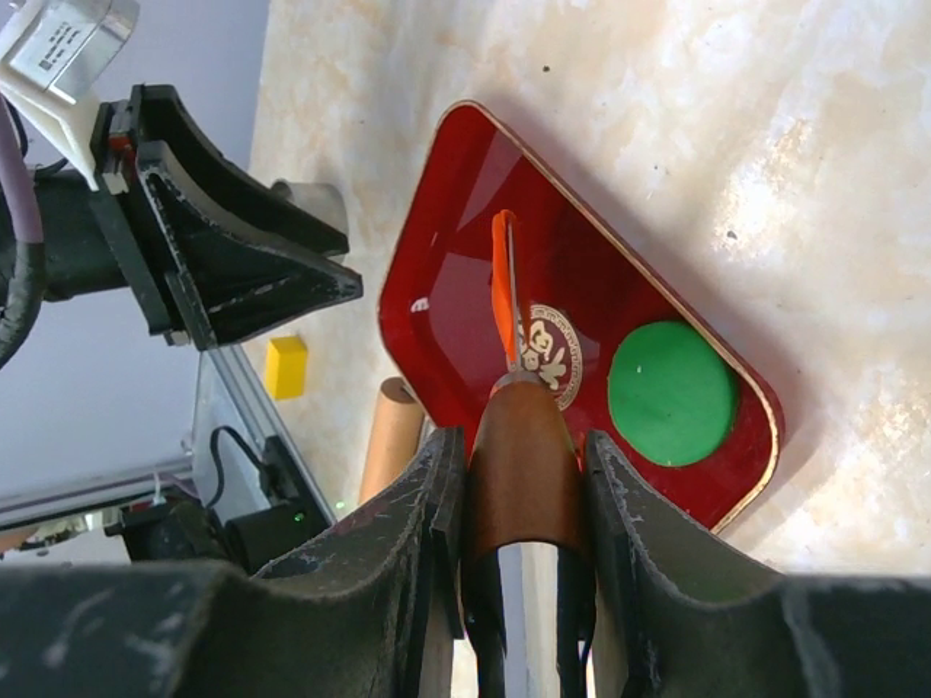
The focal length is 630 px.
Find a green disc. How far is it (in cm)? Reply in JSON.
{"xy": [671, 396], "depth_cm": 25.7}
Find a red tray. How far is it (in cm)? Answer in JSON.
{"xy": [598, 294], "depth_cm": 28.8}
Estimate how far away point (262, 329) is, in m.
0.322
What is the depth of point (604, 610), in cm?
8.8
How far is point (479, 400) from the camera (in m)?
0.366
